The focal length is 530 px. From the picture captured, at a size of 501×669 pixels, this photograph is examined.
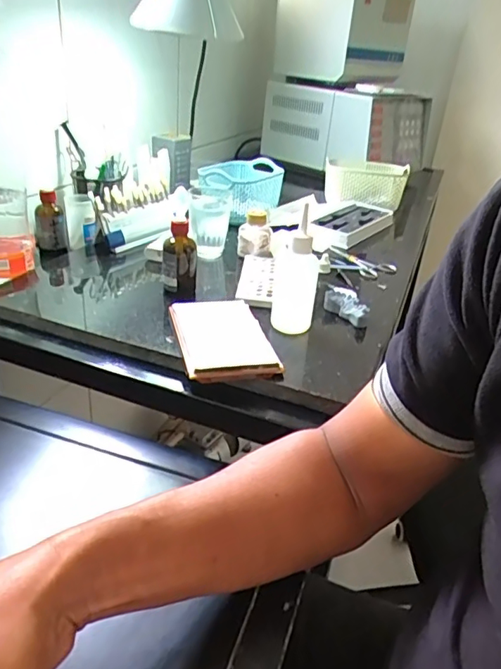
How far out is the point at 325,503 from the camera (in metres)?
0.381

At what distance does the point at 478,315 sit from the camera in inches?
11.56

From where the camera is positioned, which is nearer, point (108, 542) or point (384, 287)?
point (108, 542)

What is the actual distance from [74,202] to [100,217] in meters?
0.079

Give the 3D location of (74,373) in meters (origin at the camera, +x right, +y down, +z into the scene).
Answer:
(-0.188, 0.042, 0.561)

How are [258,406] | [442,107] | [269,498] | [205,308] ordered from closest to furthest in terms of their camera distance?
[269,498] → [258,406] → [205,308] → [442,107]

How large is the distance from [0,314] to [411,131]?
3.950ft

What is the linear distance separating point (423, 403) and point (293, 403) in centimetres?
19.6

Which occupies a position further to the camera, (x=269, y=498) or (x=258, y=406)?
(x=258, y=406)

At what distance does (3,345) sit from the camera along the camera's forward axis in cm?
59.0

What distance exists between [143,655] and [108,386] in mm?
268

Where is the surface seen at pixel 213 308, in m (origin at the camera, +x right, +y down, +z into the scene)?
(-0.044, -0.032, 0.632)

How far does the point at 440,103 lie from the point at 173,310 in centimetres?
135.5

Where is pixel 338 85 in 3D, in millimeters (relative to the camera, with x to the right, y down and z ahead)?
(214, -607, 1285)

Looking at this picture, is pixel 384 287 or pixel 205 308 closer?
pixel 205 308

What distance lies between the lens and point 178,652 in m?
0.361

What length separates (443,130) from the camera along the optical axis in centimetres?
163.8

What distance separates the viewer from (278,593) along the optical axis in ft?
1.307

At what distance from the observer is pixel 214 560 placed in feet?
1.107

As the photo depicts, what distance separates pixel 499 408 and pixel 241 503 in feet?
0.572

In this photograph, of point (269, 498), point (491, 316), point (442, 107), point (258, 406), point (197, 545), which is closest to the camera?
point (491, 316)

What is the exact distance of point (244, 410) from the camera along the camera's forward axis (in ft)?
1.673

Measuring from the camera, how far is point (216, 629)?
37.6cm
